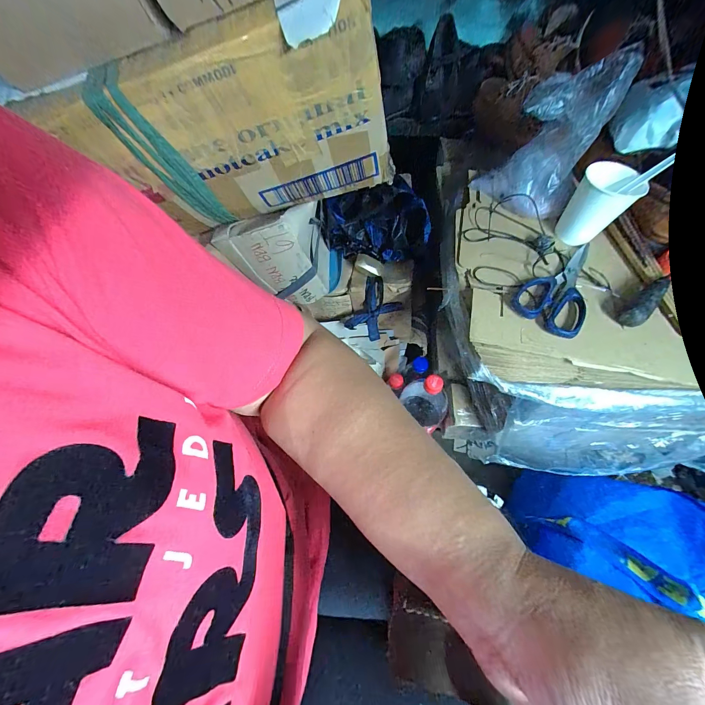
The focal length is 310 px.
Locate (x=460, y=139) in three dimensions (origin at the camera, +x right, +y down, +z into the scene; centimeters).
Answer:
(21.5, -42.4, 62.3)

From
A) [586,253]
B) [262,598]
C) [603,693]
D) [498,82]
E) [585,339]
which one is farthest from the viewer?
[498,82]

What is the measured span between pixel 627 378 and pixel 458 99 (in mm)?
637

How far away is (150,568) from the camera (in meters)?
0.125

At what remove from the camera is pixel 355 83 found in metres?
0.308

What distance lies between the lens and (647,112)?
1.375ft

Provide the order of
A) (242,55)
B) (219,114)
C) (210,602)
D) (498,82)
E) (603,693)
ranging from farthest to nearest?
(498,82), (219,114), (242,55), (210,602), (603,693)

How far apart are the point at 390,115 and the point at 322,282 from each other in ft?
1.414

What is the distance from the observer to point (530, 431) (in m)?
0.509

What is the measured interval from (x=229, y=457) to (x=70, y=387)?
0.274ft

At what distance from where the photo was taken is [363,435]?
18.7 cm

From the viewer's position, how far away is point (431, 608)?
213mm

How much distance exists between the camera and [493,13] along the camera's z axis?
71.2 cm

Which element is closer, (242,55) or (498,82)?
(242,55)

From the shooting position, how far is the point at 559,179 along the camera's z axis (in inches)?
16.71

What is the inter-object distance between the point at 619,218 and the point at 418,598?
52.9cm

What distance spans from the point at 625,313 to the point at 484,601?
15.62 inches

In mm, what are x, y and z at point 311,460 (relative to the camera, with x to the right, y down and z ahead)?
(-28, 73, 209)

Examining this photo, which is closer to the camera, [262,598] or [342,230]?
[262,598]

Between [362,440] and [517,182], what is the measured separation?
1.577 feet

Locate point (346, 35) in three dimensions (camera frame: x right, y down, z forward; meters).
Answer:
(-0.005, -0.273, 0.270)

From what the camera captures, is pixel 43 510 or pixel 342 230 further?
pixel 342 230

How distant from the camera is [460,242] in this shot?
451 mm
